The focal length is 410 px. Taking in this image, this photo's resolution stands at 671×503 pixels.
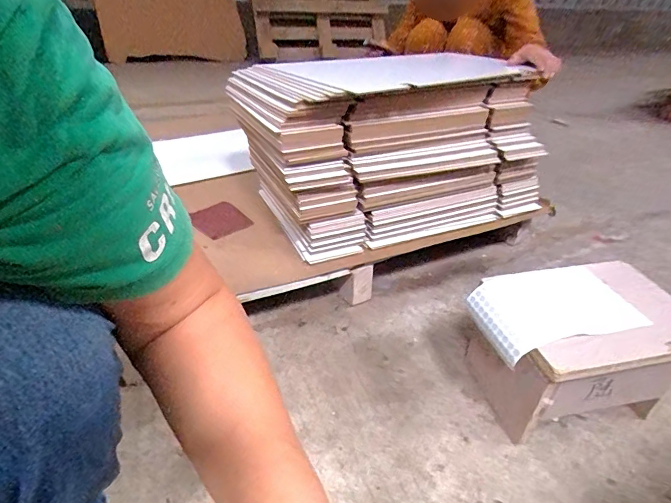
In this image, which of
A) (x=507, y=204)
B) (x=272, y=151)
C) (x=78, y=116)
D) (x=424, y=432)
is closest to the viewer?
(x=78, y=116)

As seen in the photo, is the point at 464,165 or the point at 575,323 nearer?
the point at 575,323

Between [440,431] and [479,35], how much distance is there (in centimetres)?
122.5

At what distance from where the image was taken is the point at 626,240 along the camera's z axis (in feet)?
3.517

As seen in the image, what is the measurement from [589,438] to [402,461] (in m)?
0.285

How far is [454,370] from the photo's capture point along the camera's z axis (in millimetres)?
700

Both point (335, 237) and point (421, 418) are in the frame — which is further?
point (335, 237)

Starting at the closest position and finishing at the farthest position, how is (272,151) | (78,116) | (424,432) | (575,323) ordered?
(78,116), (575,323), (424,432), (272,151)

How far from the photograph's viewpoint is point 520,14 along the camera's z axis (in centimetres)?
99.8

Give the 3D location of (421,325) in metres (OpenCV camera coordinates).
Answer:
(0.168, 0.145, 0.795)

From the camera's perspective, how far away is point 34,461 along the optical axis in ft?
0.671

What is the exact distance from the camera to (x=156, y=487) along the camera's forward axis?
0.527 metres

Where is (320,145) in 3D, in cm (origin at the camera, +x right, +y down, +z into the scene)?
(-2.5, -18.4, 70.5)

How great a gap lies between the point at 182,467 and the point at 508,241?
87.0 cm

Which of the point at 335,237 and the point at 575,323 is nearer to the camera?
the point at 575,323

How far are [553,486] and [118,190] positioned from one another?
631mm

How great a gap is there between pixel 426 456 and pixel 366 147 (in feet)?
1.682

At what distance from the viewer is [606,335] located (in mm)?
510

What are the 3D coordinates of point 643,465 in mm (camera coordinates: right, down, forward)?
(429, 299, 569)

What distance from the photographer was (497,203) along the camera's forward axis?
36.73 inches

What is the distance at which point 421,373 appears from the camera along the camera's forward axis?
69.5 centimetres

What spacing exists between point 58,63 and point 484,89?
84.9 centimetres

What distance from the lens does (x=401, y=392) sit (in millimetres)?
664
